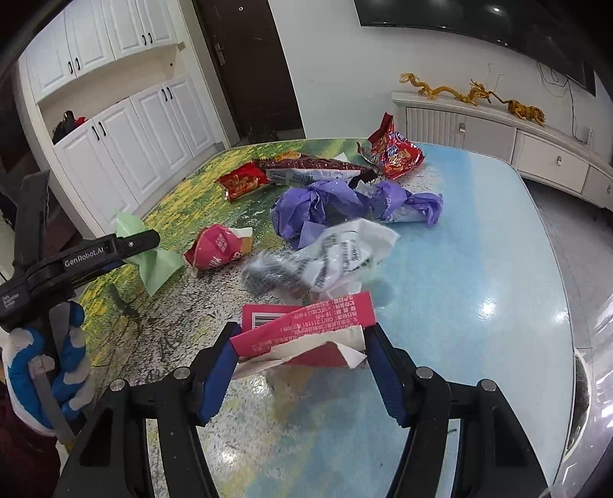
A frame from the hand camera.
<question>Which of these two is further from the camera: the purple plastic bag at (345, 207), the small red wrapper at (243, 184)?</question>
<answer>the small red wrapper</answer>
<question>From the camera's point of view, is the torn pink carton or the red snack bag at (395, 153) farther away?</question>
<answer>the red snack bag</answer>
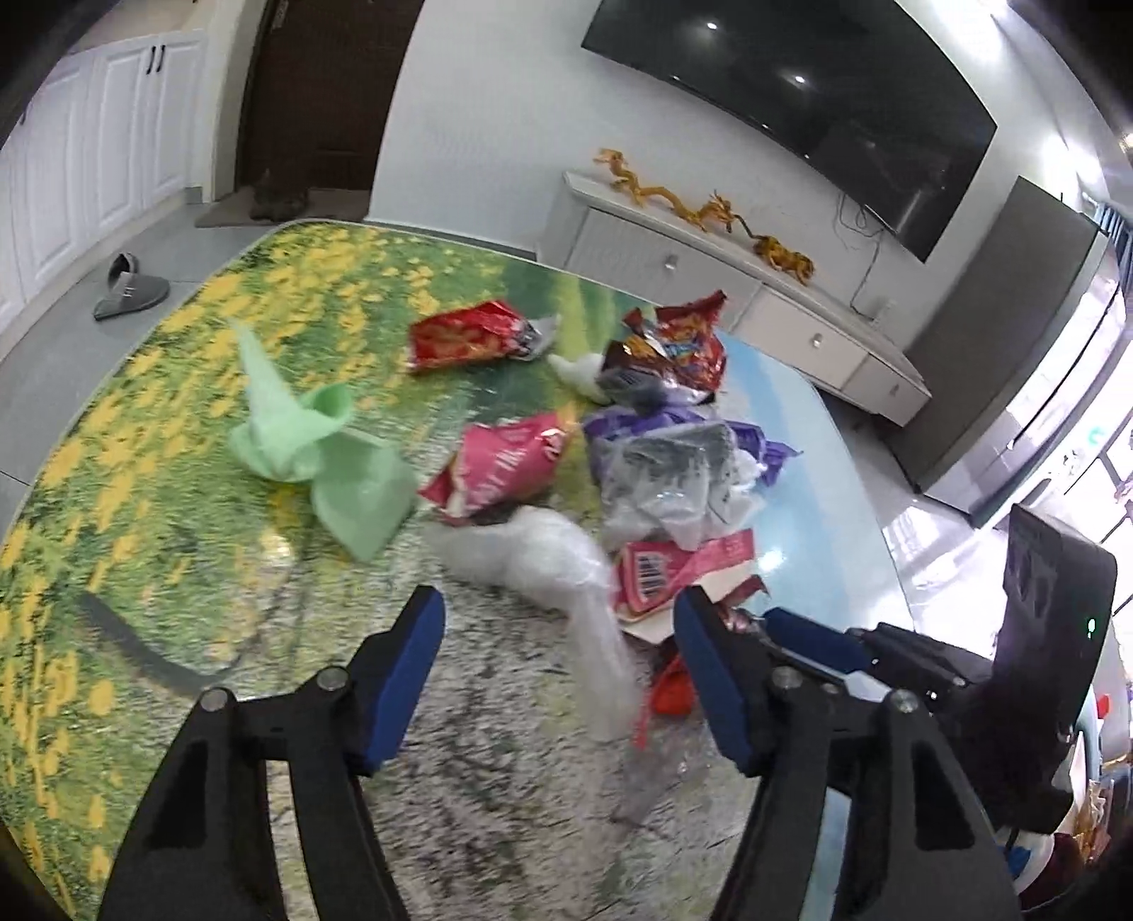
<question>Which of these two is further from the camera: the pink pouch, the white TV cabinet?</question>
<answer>the white TV cabinet</answer>
